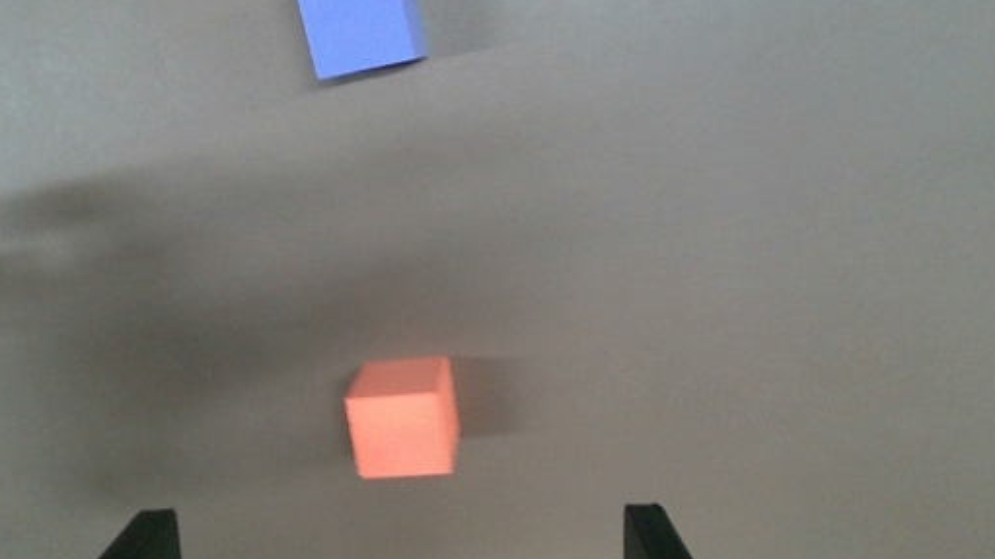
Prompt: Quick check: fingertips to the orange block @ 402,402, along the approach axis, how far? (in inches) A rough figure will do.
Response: 13 in.

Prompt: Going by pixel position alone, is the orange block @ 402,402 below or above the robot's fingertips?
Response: Above.

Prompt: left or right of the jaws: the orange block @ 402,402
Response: Left.

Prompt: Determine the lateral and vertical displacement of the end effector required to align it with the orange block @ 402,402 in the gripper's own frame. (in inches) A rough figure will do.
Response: Left 1 in and down 3 in.

